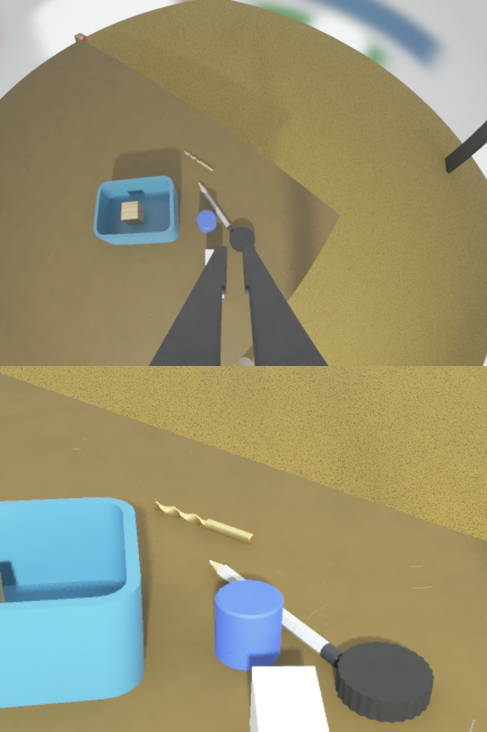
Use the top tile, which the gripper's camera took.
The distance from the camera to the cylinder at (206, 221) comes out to 0.399 m.
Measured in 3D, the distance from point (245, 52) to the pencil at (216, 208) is 2.312 m.
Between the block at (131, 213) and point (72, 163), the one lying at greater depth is point (72, 163).
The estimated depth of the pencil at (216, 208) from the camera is 0.447 m.
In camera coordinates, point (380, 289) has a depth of 1.000 m.
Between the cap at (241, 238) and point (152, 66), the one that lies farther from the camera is point (152, 66).
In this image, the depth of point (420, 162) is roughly 1.680 m.
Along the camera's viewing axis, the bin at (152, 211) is 0.427 m out.
